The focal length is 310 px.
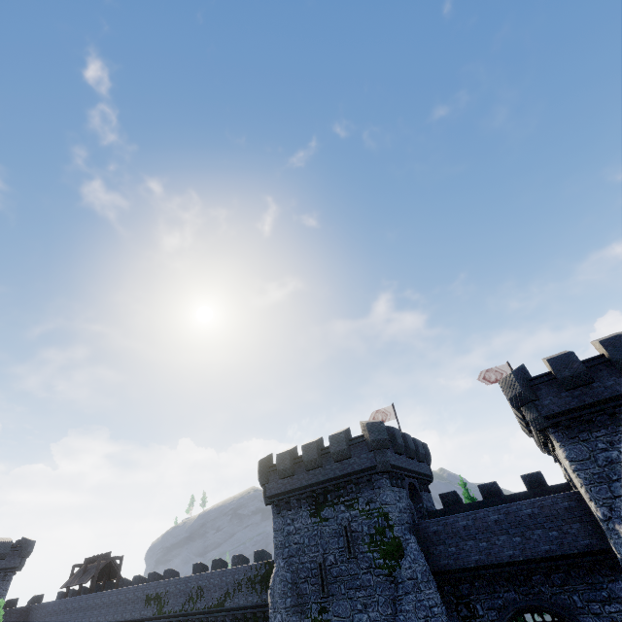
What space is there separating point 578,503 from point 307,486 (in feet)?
53.2

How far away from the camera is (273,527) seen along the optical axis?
2356 centimetres

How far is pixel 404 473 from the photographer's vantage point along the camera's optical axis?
22828mm

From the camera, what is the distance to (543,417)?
1697 cm

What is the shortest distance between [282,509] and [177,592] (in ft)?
51.5

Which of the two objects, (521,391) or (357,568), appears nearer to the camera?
(521,391)

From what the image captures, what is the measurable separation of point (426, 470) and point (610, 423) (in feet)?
49.1

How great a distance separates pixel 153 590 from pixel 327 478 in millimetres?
24030

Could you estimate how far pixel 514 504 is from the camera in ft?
60.6

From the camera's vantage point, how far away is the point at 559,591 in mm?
16344

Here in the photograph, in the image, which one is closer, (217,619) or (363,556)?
(363,556)

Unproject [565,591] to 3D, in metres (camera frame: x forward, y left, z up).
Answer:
(16.23, -13.27, -14.64)

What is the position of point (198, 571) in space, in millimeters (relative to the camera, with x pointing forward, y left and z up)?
(33375, 12046, -28004)

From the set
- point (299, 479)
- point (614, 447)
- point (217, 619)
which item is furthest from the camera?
point (217, 619)

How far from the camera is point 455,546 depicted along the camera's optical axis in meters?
19.2

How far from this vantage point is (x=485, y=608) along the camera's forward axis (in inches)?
692

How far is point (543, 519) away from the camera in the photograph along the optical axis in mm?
17516

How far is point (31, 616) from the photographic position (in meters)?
39.3

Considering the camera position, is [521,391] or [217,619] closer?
[521,391]

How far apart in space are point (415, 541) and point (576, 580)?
797 centimetres

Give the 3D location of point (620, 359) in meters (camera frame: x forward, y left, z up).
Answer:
(15.90, -15.82, -2.46)

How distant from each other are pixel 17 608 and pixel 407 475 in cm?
5402

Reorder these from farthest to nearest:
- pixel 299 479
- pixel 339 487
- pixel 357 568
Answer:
1. pixel 299 479
2. pixel 339 487
3. pixel 357 568
